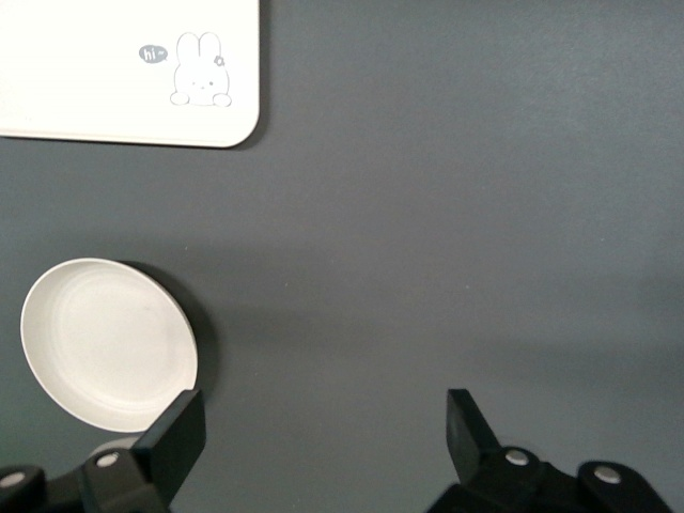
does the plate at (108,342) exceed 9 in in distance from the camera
Yes.
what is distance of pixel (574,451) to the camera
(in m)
Approx. 0.425 m.
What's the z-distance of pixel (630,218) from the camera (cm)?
Approx. 36.1 cm.
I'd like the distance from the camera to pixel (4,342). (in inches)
Approx. 18.9 in.
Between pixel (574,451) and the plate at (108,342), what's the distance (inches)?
Approx. 20.2 in.
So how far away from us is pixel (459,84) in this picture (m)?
Approx. 0.351 m.
